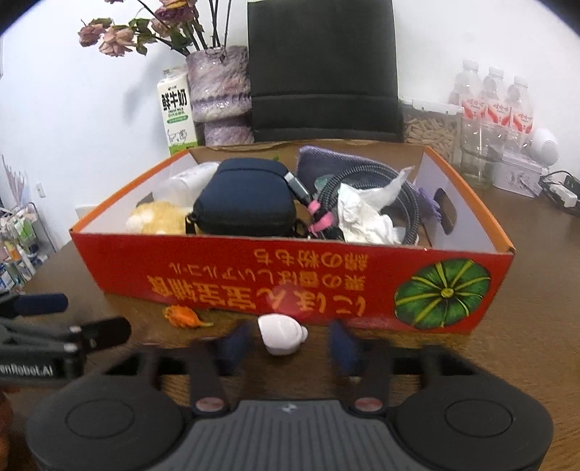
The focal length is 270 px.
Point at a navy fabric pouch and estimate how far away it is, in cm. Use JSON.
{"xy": [248, 198], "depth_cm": 17.7}
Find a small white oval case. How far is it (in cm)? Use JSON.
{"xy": [282, 334], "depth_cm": 15.5}
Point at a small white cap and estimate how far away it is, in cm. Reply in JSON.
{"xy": [468, 64], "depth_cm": 31.5}
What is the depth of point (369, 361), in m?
0.078
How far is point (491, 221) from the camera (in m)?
0.136
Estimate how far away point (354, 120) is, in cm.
39.7
